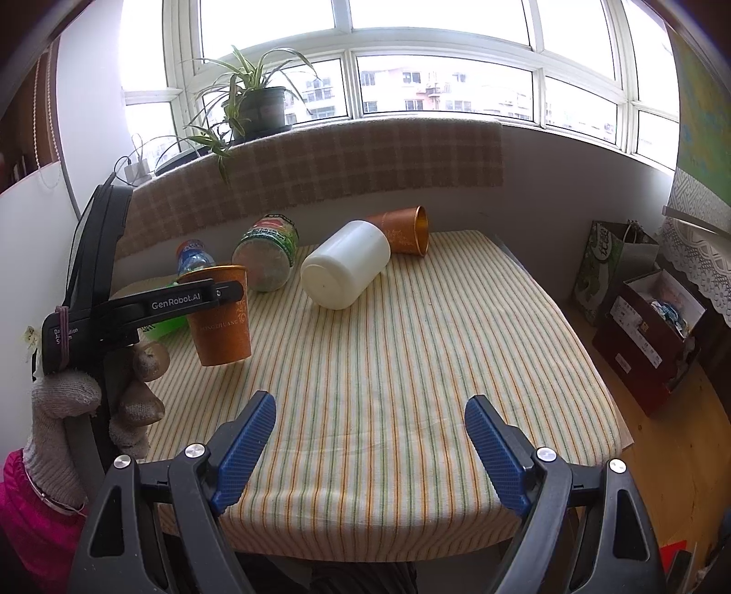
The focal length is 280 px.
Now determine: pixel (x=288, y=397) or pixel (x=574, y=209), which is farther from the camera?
pixel (x=574, y=209)

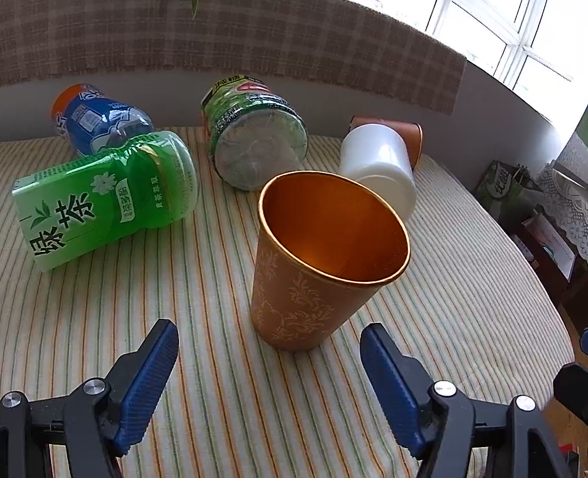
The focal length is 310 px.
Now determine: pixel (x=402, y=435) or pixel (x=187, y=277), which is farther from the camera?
pixel (x=187, y=277)

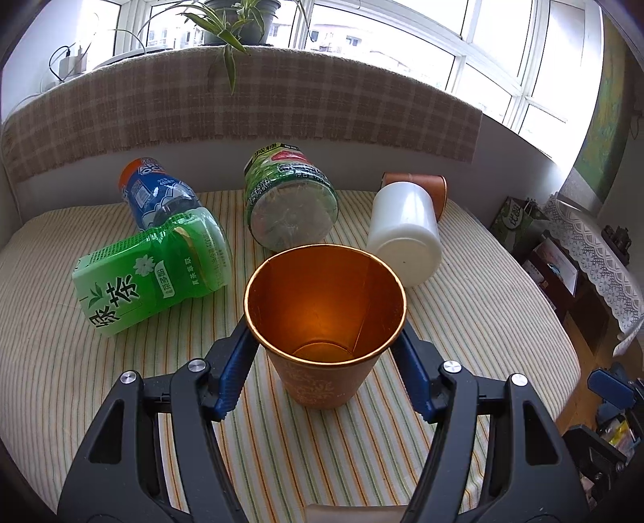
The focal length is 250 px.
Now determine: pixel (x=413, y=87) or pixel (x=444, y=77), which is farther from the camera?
pixel (x=444, y=77)

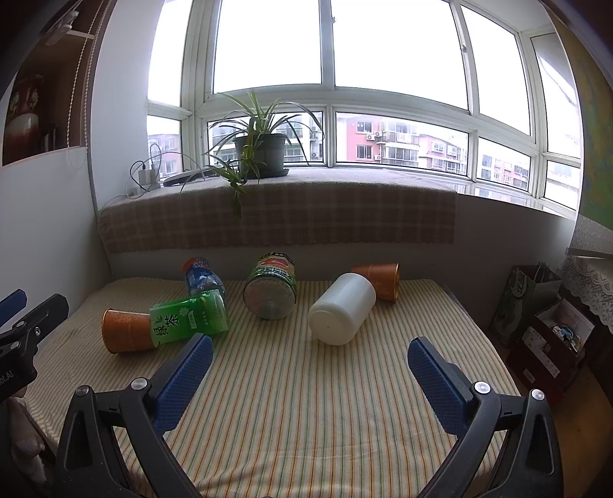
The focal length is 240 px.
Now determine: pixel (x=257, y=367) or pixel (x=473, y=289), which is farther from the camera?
pixel (x=473, y=289)

